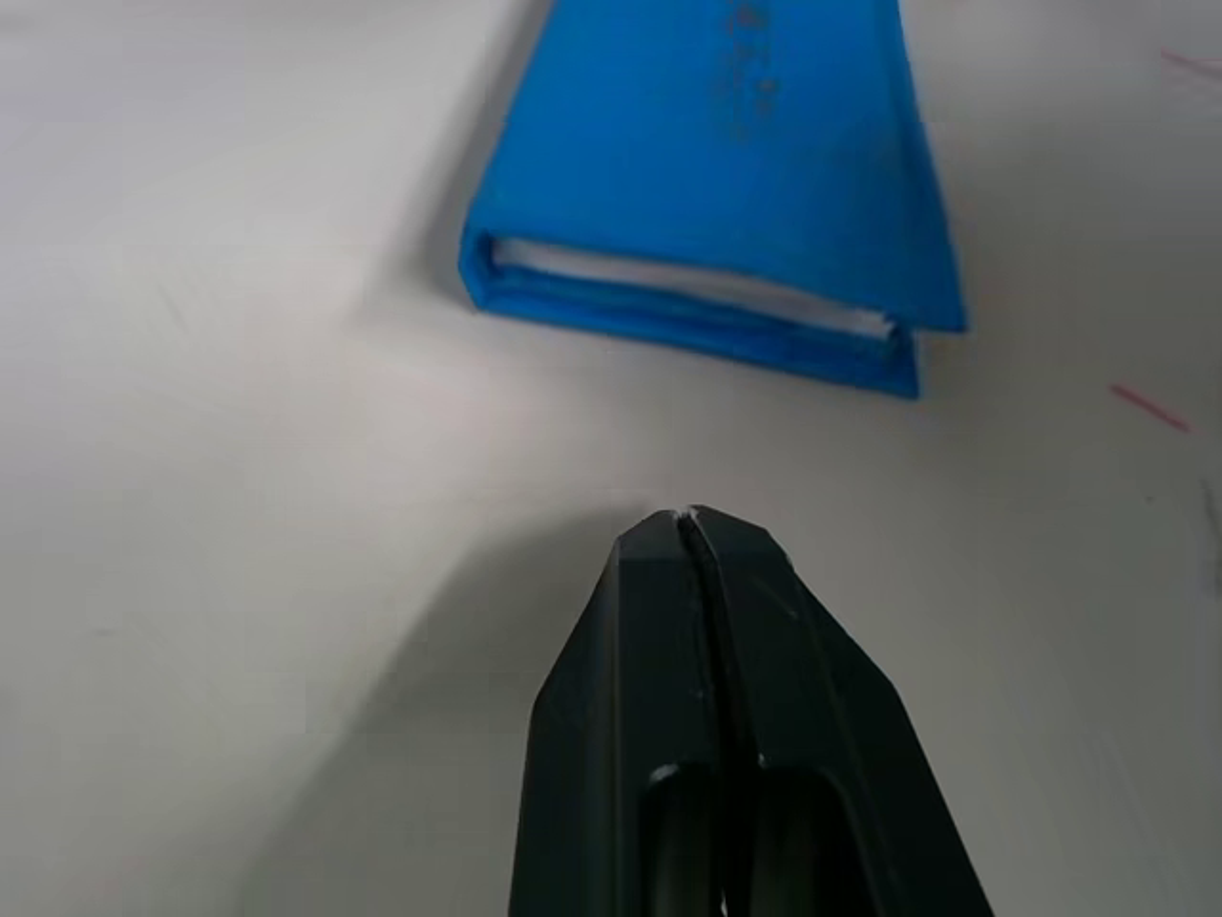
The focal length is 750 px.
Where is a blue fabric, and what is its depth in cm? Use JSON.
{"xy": [728, 134], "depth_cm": 14.0}
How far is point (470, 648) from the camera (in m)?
0.098
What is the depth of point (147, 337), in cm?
12.0
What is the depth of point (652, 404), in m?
0.126
